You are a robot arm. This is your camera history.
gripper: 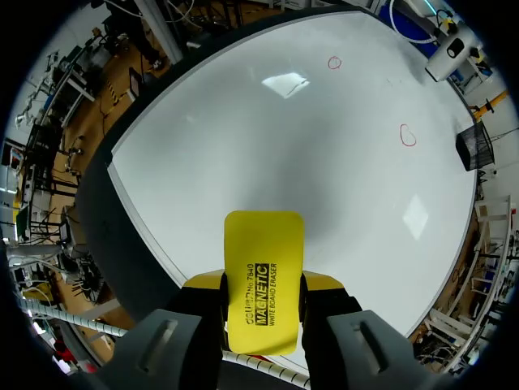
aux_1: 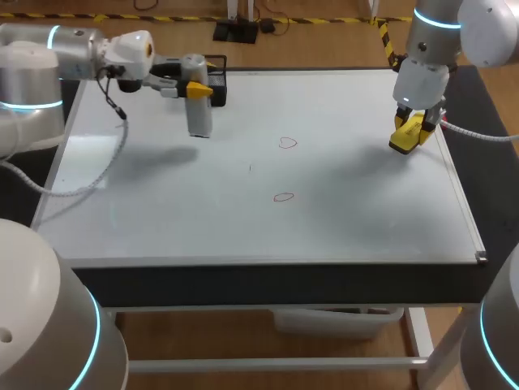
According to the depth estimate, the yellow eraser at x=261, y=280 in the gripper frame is 3 inches from the camera.
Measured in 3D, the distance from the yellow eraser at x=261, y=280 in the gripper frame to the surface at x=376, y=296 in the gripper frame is 7 inches.
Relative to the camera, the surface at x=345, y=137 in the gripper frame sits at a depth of 7 inches.
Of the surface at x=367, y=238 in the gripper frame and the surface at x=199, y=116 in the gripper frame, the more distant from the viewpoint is the surface at x=199, y=116 in the gripper frame.
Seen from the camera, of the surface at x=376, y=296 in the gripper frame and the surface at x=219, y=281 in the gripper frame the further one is the surface at x=376, y=296 in the gripper frame.
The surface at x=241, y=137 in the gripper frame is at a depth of 7 inches.
